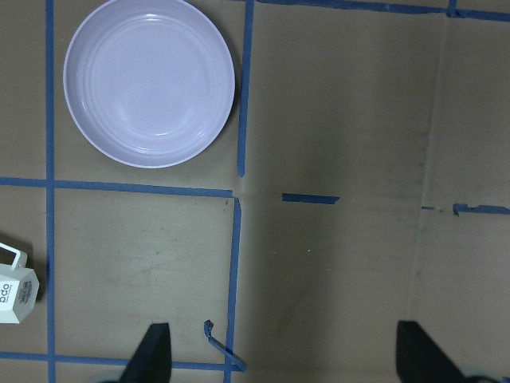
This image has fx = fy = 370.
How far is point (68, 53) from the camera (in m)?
0.426
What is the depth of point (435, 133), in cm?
46.8
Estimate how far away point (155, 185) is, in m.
0.471
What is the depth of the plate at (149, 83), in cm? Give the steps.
Real size ≈ 20.0 cm
Edges: (64, 84), (234, 84)
Apparent size = 234 - 64 = 170 px
Distance = focal length · real size / apparent size = 370 · 20.0 / 170 = 43.5 cm
